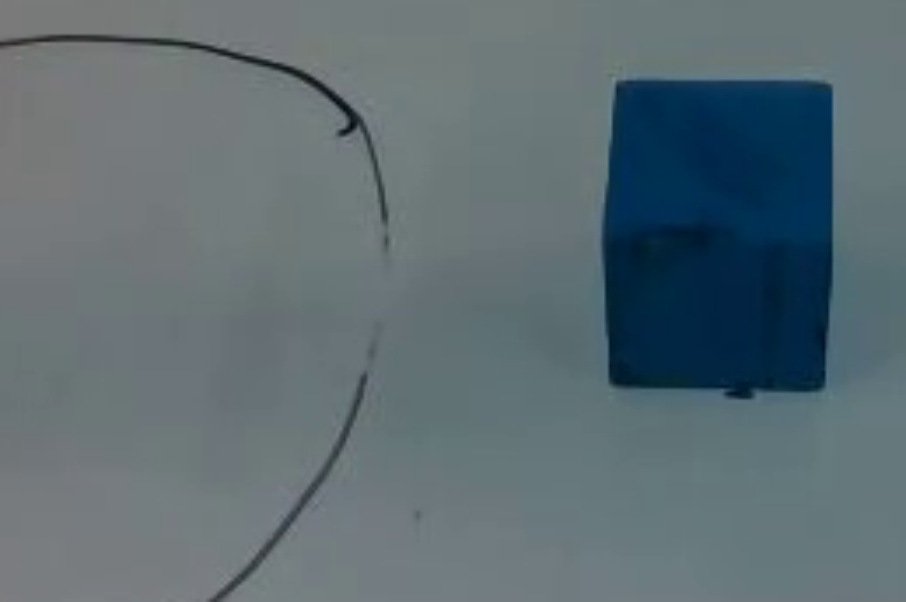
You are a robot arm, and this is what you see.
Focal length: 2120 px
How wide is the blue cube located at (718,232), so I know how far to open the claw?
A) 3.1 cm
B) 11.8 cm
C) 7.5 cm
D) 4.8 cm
D)
